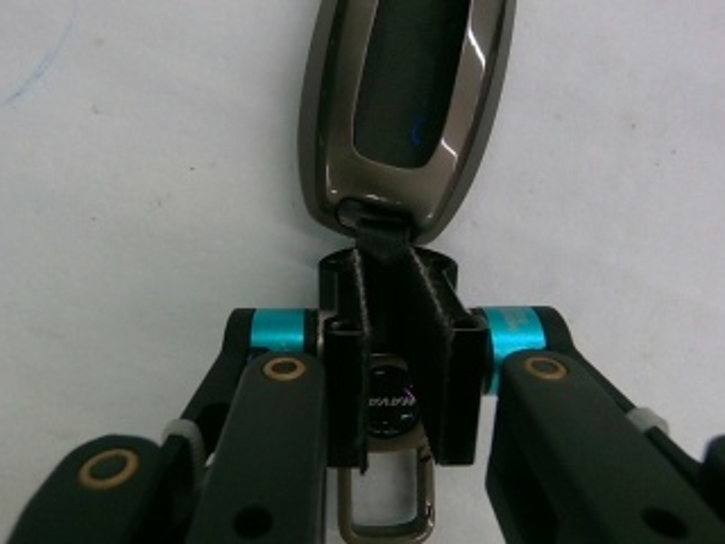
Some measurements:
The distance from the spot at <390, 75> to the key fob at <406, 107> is 7 millimeters.
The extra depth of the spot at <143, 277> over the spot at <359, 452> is 31 millimeters.
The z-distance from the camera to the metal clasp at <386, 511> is 111 millimeters.
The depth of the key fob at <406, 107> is 100 millimeters.
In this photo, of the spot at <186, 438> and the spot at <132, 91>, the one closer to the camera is the spot at <186, 438>.
